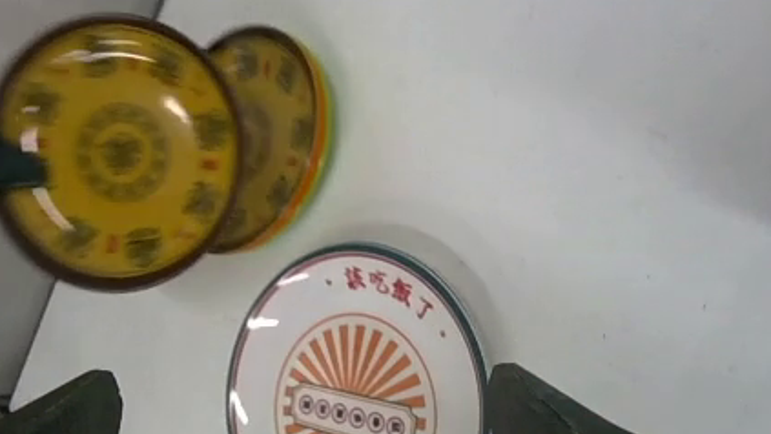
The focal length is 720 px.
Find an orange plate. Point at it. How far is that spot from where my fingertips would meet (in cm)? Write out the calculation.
Where the fingertips would meet: pixel (302, 381), depth ≈ 14.9 cm
Orange plate: pixel (321, 119), depth ≈ 43.0 cm
Forward = object depth - fingertip depth = 43.0 - 14.9 = 28.1 cm
Right of the fingertips ≈ 0.2 cm
Down from the fingertips ≈ -11.9 cm
Straight-line distance = √(forward² + right² + down²) = √(28.1² + 0.2² + (-11.9)²) = 30.5 cm
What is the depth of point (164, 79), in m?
0.396
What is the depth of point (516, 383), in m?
0.128
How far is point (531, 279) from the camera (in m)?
0.359
